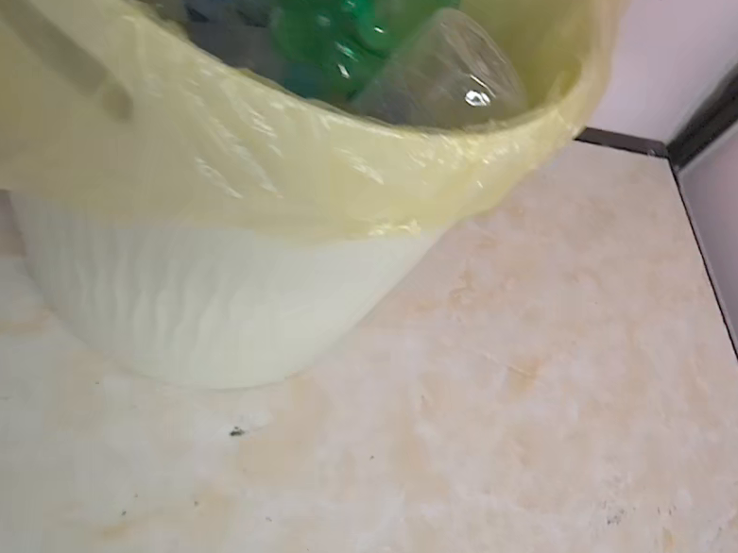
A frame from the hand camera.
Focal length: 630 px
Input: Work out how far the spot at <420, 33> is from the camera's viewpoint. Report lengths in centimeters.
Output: The camera is 27.1 centimeters from the spot at <420, 33>.
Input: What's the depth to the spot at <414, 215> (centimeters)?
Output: 25.7 centimeters or so.
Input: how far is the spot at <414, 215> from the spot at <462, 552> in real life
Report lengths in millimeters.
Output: I get 316 millimeters.
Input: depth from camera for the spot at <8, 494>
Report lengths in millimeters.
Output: The spot at <8, 494> sits about 421 millimeters away.
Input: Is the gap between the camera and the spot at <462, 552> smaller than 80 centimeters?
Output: Yes
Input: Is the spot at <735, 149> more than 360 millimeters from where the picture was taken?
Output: Yes
